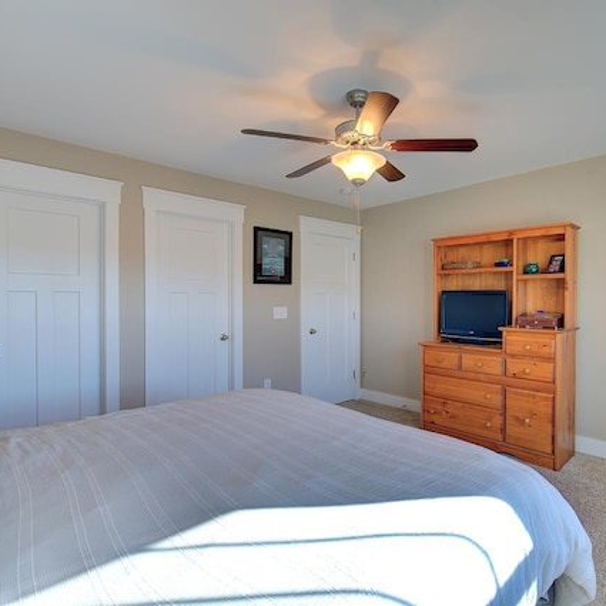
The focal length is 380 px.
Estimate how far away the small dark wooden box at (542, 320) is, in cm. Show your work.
Edges: (516, 319), (563, 320)
Physical size ≈ 39.0 cm
Size in the image = √((563 − 516)² + (320 − 319)²) = 47 px
Depth = focal length × physical size ÷ size in the image = 380 × 39.0 ÷ 47 = 315.3 cm
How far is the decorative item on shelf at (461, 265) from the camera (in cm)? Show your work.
Edges: (441, 265), (480, 264)
Physical size ≈ 39.7 cm
Size in the image = √((480 − 441)² + (265 − 264)²) = 39 px
Depth = focal length × physical size ÷ size in the image = 380 × 39.7 ÷ 39 = 386.8 cm
